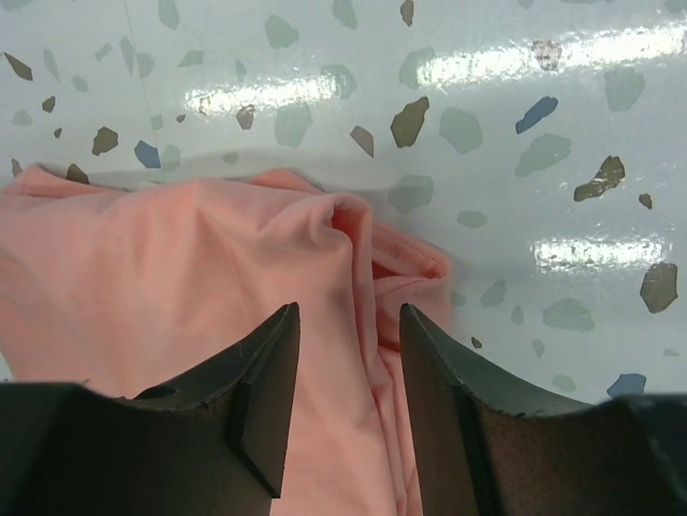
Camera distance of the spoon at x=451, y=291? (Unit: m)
spoon not found
what depth is the shirt at x=183, y=269 at
(Unit: m)
~0.171 meters
